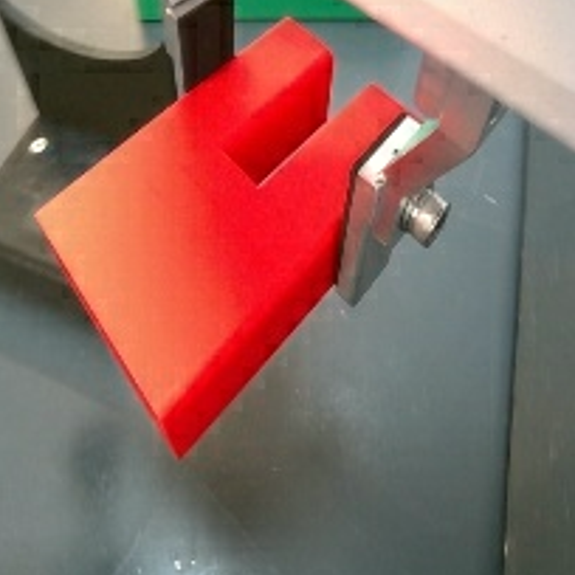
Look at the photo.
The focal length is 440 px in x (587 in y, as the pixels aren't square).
Locate the block with one point.
x=201, y=269
I'm wondering how far the point at x=63, y=308 is from the point at x=565, y=162.
Roughly 29.8 cm.
